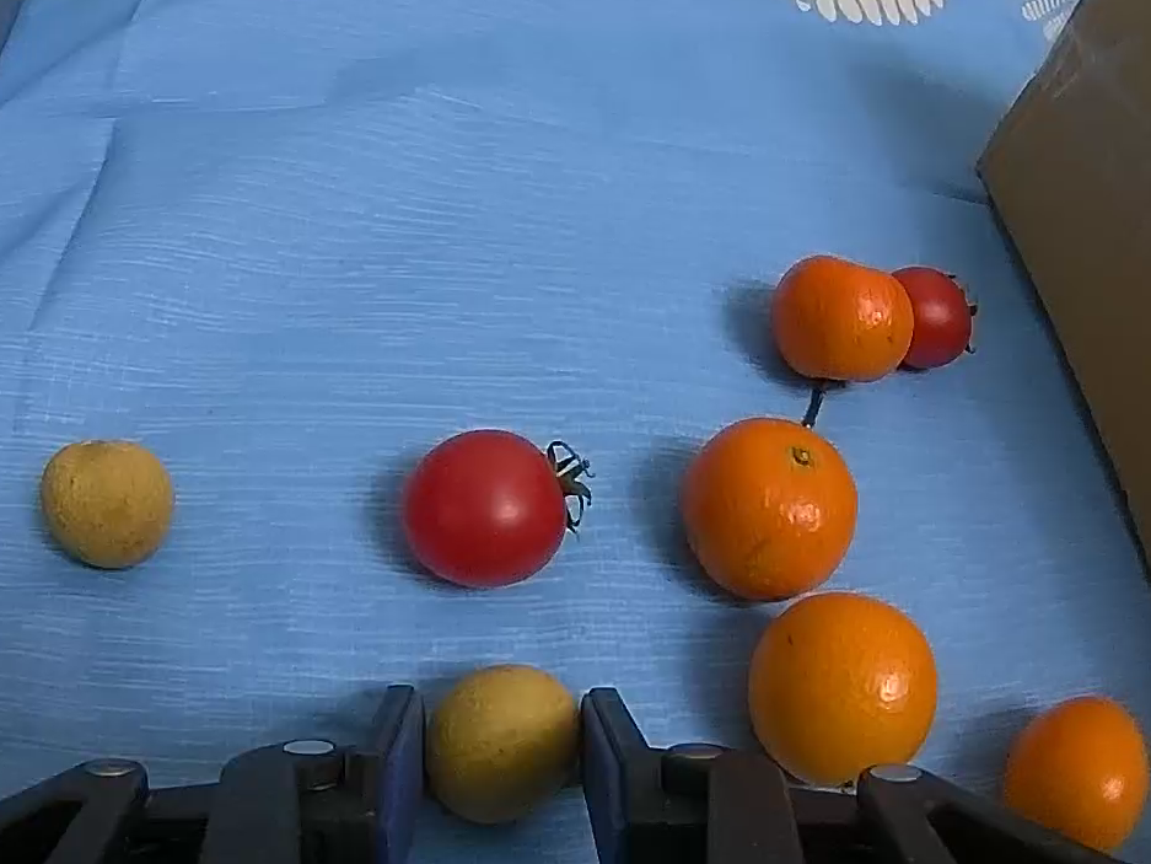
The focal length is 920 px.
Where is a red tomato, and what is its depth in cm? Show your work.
Position in the image: (485, 510)
Edge pixels: (494, 429), (494, 588)
Size in pixels = 588 - 429 = 159 px
True size ~ 3.1 cm
Distance = focal length * true size / size in pixels = 920 * 3.1 / 159 = 17.9 cm
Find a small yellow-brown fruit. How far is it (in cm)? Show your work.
Position in the image: (504, 744)
Edge pixels: (503, 665), (503, 824)
Size in pixels = 824 - 665 = 159 px
True size ~ 2.6 cm
Distance = focal length * true size / size in pixels = 920 * 2.6 / 159 = 15.0 cm
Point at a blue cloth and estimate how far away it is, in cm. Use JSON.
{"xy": [350, 221], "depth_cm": 23.2}
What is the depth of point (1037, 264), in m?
0.278
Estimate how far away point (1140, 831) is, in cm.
18.2
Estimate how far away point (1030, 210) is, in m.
0.282
